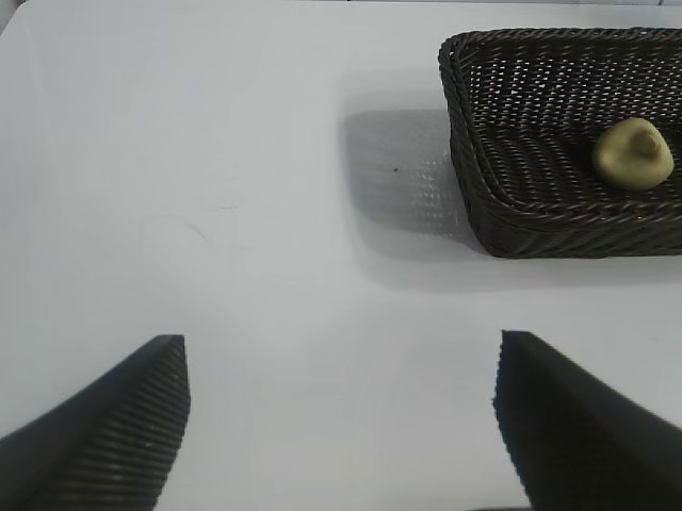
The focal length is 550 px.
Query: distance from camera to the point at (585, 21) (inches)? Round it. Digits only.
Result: 26
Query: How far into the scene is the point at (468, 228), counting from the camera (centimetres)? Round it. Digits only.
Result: 46
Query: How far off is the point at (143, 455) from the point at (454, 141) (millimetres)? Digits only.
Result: 394
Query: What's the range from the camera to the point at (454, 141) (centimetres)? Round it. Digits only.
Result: 45
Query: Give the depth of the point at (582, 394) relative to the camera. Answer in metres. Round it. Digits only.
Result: 0.09
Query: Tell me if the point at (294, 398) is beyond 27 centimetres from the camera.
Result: Yes
